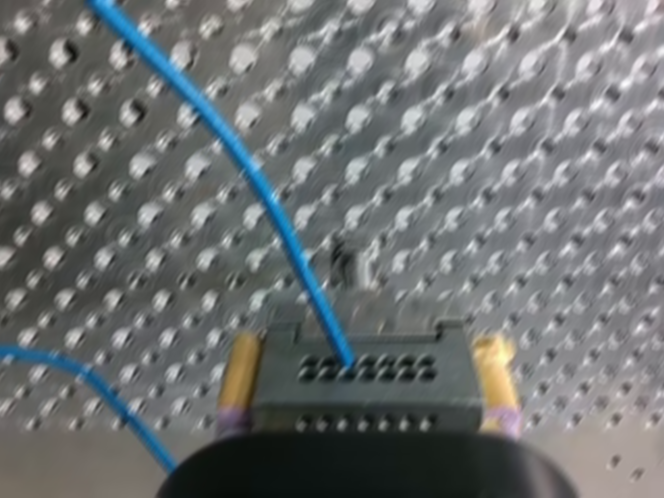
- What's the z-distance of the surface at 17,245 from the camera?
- The depth is 25.3 centimeters.
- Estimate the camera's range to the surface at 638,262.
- I'd estimate 25.6 centimeters.
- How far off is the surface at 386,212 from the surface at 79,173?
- roughly 11.6 centimeters
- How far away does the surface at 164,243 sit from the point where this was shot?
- Close to 25.3 centimeters.
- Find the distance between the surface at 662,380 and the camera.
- Roughly 28.7 centimeters.
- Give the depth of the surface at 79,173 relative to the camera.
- About 23.9 centimeters.
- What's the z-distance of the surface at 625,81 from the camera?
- It's roughly 22.0 centimeters from the lens.
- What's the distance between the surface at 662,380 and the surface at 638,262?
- ~7.0 centimeters
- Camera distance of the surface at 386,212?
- About 24.5 centimeters from the camera.
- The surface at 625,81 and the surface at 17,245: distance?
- ~23.7 centimeters
